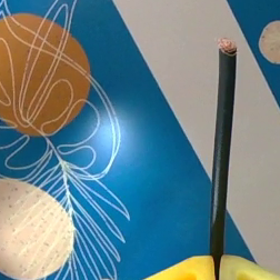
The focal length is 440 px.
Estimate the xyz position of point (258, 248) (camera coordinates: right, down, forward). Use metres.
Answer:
(0.163, 0.150, 0.589)

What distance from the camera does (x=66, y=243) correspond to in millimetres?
676

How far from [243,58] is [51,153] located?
29.7 centimetres

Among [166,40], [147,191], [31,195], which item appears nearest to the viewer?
[166,40]

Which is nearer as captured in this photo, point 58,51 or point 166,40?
point 166,40

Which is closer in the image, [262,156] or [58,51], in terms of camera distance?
[262,156]

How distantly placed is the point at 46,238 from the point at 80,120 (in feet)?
0.653

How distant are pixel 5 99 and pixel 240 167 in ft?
1.080

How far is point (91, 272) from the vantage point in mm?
682

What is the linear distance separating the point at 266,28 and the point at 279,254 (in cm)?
30.6

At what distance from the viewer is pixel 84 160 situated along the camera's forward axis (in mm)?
621

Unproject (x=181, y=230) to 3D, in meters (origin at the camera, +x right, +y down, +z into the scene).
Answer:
(0.059, 0.126, 0.613)

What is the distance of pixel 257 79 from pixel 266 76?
0.012 meters

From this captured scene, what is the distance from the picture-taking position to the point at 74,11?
556 millimetres

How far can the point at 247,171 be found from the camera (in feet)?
1.826

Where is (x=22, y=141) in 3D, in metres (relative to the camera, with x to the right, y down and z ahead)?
(-0.159, 0.002, 0.640)

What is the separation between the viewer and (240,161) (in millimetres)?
555

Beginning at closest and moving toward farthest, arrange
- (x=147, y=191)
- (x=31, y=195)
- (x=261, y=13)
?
(x=261, y=13) < (x=147, y=191) < (x=31, y=195)

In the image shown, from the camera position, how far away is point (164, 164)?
58.8 cm

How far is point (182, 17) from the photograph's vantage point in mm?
517

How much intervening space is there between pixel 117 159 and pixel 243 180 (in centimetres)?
17.3

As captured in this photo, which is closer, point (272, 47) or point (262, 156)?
point (272, 47)

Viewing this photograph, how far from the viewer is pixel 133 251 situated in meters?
0.647
